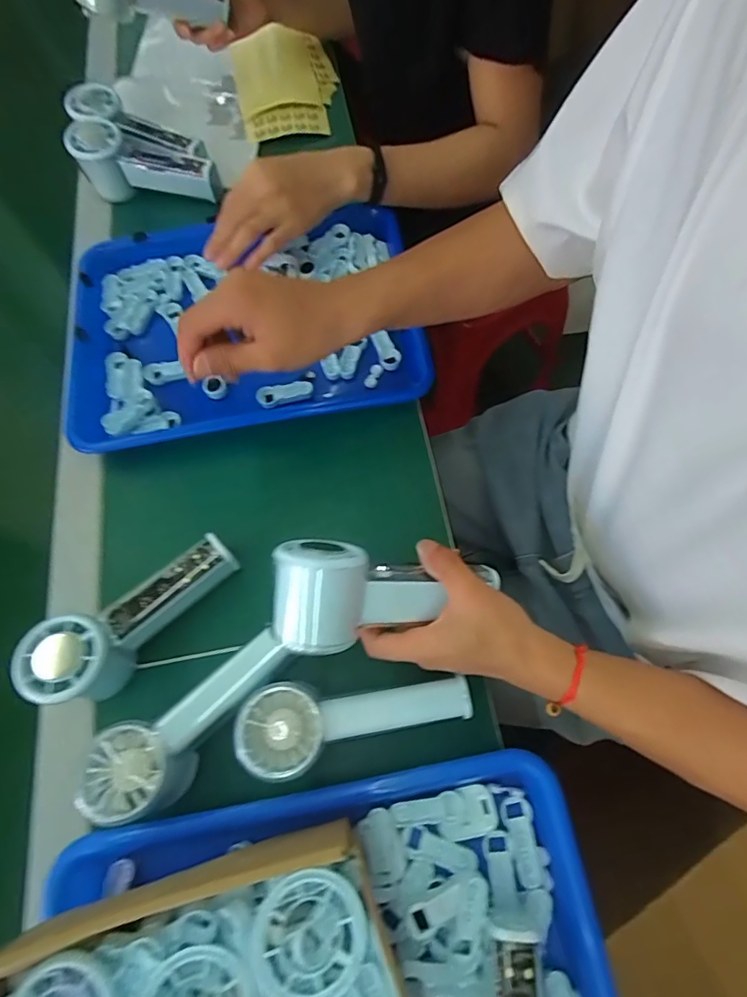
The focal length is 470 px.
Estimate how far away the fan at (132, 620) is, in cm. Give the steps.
Opposite edges: (11, 685), (239, 564)
Real size ≈ 19.1 cm
Apparent size = √((239 - 11)² + (685 - 564)²) = 258 px
Depth = focal length × real size / apparent size = 470 × 19.1 / 258 = 34.8 cm
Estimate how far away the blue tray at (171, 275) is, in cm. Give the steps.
Opposite edges: (64, 402), (428, 341)
Real size ≈ 36.8 cm
Apparent size = √((428 - 64)² + (402 - 341)²) = 369 px
Depth = focal length × real size / apparent size = 470 × 36.8 / 369 = 46.9 cm
